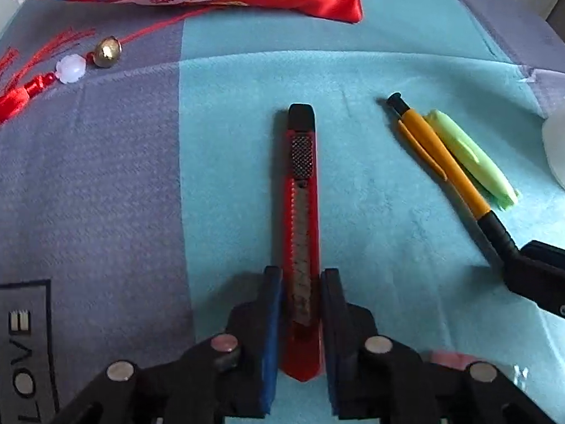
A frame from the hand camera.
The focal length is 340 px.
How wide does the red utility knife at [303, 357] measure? ~0.5 inches.
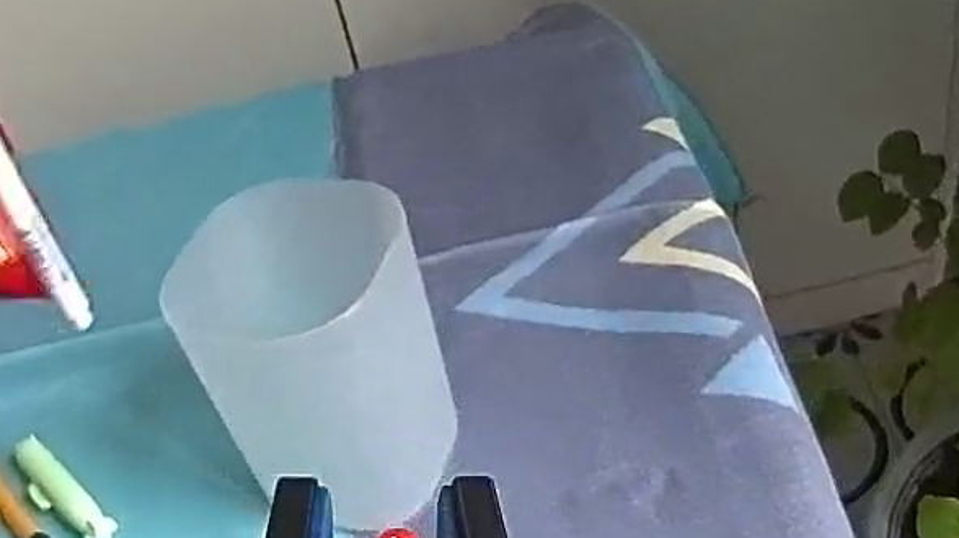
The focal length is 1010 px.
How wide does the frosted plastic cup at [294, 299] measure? ~2.7 inches.
